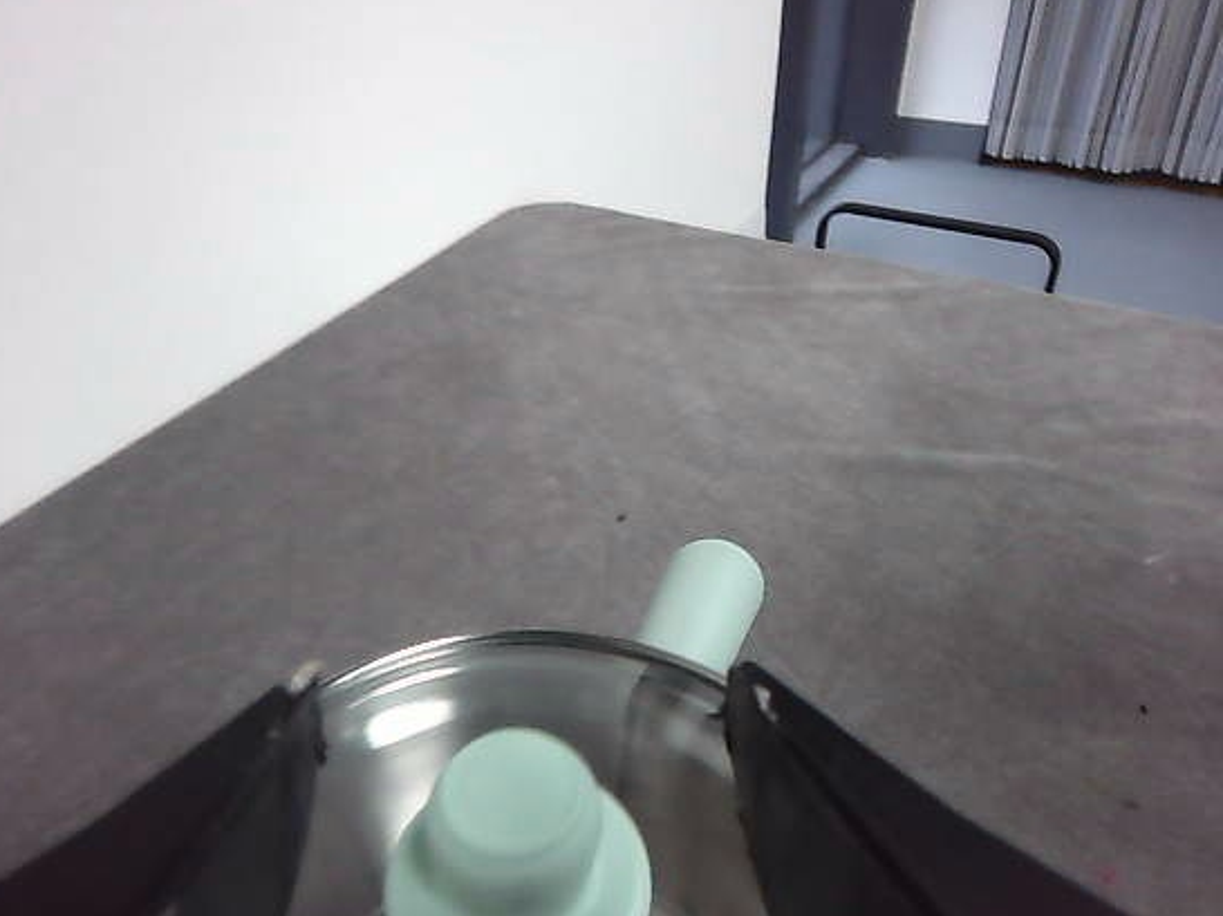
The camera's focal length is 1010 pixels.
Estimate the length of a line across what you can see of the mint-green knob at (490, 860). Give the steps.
Physical size: about 4.9 cm
Opposite edges: (390, 860), (646, 860)
Size in the image = 646 - 390 = 256 px
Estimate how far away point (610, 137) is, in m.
1.015
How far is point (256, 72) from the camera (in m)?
0.614
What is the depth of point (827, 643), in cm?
45.8
